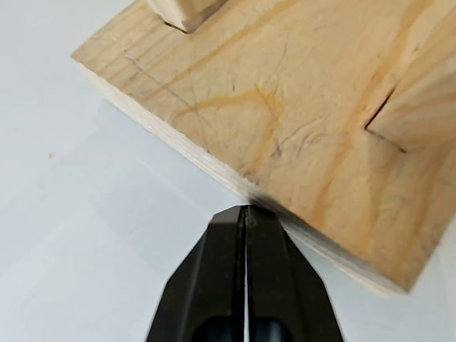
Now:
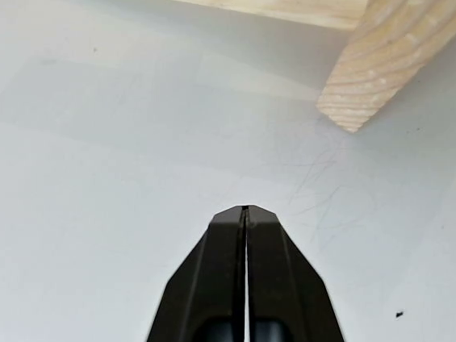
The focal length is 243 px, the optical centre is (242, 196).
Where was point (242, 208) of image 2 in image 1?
on the gripper
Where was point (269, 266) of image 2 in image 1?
on the gripper
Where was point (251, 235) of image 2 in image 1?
on the gripper
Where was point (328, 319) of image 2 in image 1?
on the gripper
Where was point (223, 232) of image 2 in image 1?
on the gripper
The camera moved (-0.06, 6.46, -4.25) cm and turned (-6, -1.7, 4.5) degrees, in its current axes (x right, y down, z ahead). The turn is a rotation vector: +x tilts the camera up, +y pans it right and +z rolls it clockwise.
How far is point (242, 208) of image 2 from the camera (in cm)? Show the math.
Same point in image 1: it moves with the camera, so can't triangulate
Depth ≈ 8.8 cm
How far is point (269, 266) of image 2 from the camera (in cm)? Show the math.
Same point in image 1: it moves with the camera, so can't triangulate
Depth ≈ 6.3 cm
